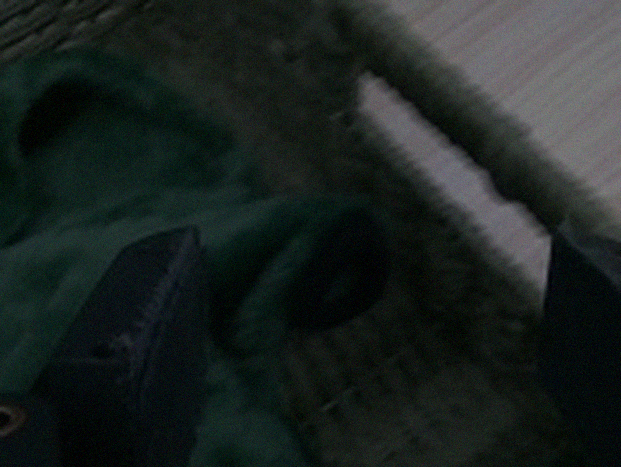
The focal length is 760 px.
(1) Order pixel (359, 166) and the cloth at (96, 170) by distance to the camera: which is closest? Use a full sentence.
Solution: In this photo, of pixel (359, 166) and the cloth at (96, 170), the one closer to the camera is pixel (359, 166).
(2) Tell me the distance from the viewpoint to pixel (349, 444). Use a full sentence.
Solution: The image puts pixel (349, 444) at a depth of 23.7cm.
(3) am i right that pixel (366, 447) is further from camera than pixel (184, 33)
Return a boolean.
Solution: false
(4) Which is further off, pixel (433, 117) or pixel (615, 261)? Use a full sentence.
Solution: Comparing pixel (433, 117) with pixel (615, 261), the object at greater depth is pixel (433, 117).
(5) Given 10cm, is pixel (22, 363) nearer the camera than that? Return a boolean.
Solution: false
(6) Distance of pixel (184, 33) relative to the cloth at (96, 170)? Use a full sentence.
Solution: The distance from the cloth at (96, 170) to pixel (184, 33) is 6.9cm.
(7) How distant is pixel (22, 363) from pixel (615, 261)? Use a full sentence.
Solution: Between pixel (615, 261) and pixel (22, 363), the distance is 15.2cm.
